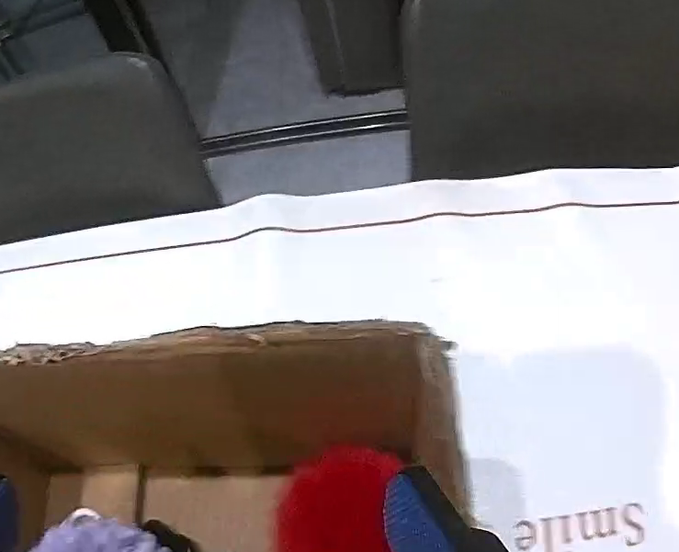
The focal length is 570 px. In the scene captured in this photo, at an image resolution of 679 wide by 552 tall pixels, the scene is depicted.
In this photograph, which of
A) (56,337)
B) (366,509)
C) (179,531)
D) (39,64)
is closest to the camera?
(366,509)

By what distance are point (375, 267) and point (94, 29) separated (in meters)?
1.21

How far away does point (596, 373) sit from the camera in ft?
1.05

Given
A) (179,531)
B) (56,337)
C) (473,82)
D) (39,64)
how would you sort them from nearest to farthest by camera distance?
(179,531)
(56,337)
(473,82)
(39,64)

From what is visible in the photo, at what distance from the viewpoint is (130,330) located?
375 mm

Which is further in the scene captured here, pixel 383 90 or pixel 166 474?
pixel 383 90

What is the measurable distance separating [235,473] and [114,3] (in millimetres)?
1219

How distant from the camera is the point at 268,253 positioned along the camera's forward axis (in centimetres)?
39.9

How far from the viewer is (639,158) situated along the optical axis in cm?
45.4

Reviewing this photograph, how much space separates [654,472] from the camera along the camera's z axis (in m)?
0.28

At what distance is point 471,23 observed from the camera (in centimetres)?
40.2

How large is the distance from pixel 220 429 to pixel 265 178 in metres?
1.37

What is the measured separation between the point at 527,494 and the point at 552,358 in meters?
0.09

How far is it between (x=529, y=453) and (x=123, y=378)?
0.732 feet

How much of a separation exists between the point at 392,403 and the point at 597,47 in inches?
14.43

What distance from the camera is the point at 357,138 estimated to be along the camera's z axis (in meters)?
1.61

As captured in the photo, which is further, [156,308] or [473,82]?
[473,82]

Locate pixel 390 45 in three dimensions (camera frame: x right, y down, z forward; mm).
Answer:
(167, -640, 1499)

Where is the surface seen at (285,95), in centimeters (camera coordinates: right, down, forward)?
(-15.3, -57.8, 174.6)

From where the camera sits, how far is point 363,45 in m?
1.50

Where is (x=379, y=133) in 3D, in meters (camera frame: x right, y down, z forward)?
(0.128, -0.409, 1.611)

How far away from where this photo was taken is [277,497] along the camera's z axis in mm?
292

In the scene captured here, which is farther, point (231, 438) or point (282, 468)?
point (282, 468)
